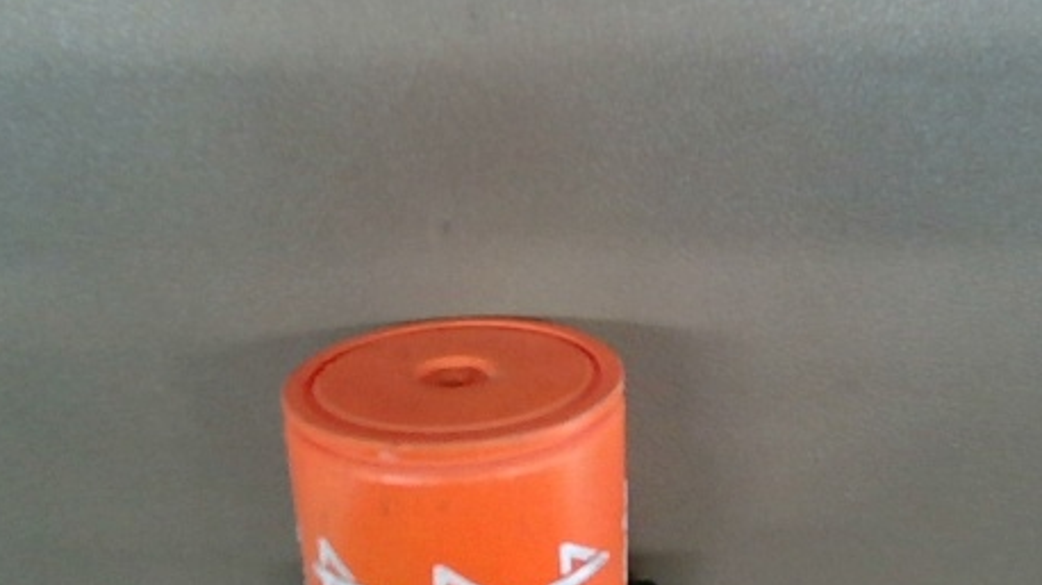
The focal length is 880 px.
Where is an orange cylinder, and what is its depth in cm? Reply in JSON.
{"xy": [456, 445], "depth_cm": 10.8}
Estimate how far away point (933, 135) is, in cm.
13.6
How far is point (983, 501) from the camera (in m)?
0.154
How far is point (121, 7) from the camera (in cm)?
12.7
